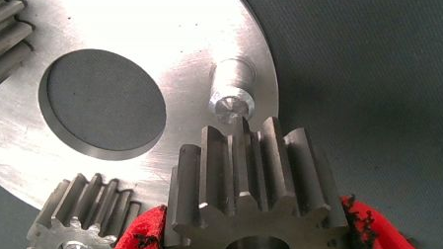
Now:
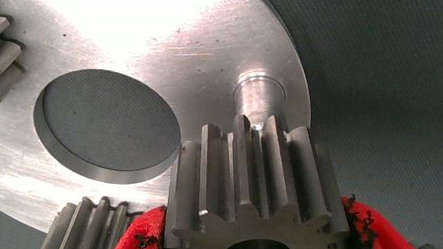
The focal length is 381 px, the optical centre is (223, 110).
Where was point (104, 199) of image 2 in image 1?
[96, 175]
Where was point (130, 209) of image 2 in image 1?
[120, 187]
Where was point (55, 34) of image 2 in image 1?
[61, 17]
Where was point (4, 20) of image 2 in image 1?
[20, 2]
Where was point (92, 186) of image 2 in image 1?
[86, 163]
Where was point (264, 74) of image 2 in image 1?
[237, 55]
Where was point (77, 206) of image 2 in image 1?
[71, 181]
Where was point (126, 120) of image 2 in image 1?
[119, 100]
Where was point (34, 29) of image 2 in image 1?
[44, 12]
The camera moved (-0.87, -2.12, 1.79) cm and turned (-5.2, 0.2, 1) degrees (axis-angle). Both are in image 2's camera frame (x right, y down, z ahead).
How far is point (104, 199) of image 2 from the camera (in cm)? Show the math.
In image 1: (96, 175)
Lens distortion: small
With the camera's turn undone = (96, 175) rotated by (5.2, -0.2, -1) degrees = (97, 142)
Parallax in y = 142 − 199 = -57 px
Pixels from centre = 142 − 110 = 32 px
Depth = (focal length × move down − pixels from centre × move ahead) ÷ parallax = (381 × (-2.12) − 32 × 1.79) ÷ (-57) = (-807.72 − 57.28) ÷ (-57) = -865 ÷ (-57) = 15.2 cm
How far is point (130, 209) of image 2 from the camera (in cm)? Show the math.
In image 1: (120, 187)
Lens distortion: small
With the camera's turn undone = (120, 187) rotated by (5.2, -0.2, -1) degrees = (121, 153)
Parallax in y = 153 − 209 = -56 px
Pixels from centre = 153 − 110 = 43 px
Depth = (focal length × move down − pixels from centre × move ahead) ÷ parallax = (381 × (-2.12) − 43 × 1.79) ÷ (-56) = (-807.72 − 76.97) ÷ (-56) = -884.69 ÷ (-56) = 15.8 cm
